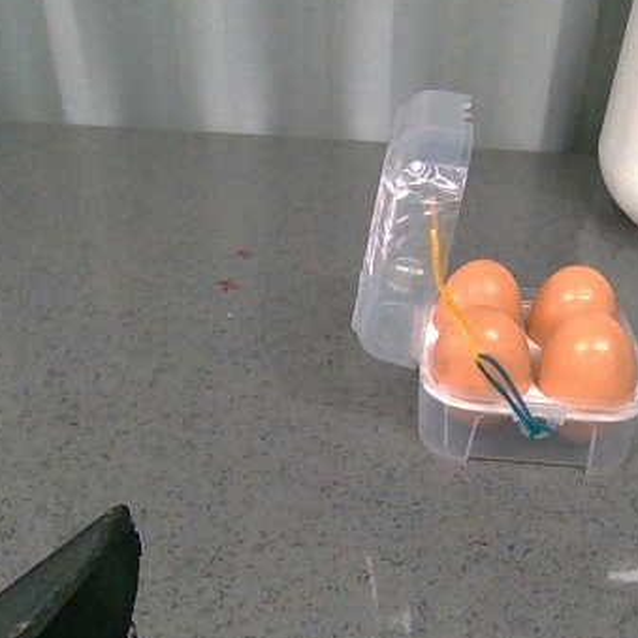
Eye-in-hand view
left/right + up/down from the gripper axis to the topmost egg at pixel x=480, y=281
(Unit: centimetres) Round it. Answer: right: 4 / down: 7
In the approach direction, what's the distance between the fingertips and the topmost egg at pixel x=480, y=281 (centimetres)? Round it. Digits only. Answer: 24
